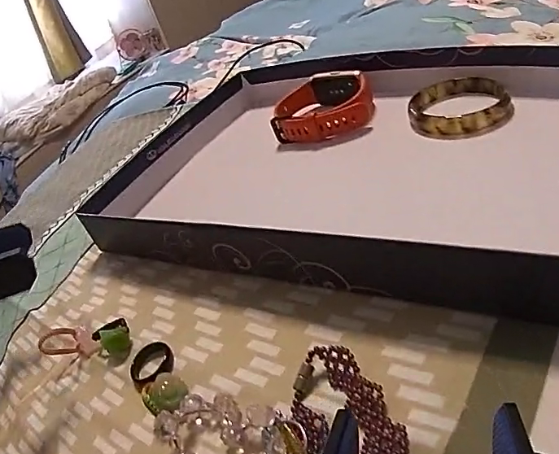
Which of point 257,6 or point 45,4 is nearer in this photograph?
point 257,6

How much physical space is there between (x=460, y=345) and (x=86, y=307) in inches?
8.47

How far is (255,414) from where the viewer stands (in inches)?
6.57

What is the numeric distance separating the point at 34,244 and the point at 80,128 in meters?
1.998

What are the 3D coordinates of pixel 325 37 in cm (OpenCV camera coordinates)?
(5.3, -28.0, 70.3)

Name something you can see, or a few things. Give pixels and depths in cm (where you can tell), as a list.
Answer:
- orange watch [328,109]
- dark ring [149,363]
- tortoiseshell bangle [458,109]
- green-stone ring [113,341]
- shallow dark-blue tray [337,258]: 18.5 cm

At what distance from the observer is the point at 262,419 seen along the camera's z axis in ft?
0.537

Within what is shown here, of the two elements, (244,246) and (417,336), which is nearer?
(417,336)

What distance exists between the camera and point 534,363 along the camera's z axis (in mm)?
138

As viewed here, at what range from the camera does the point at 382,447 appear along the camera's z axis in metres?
0.138

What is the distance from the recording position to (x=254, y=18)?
1.278m

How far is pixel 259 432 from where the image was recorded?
160 millimetres

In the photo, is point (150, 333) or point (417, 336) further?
point (150, 333)

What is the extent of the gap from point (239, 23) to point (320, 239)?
1.246 metres

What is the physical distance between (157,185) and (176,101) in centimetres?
56.6

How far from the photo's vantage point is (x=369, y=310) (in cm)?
18.7

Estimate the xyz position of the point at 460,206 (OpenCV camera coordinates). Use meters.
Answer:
(0.080, -0.010, 0.213)

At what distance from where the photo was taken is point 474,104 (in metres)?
0.284
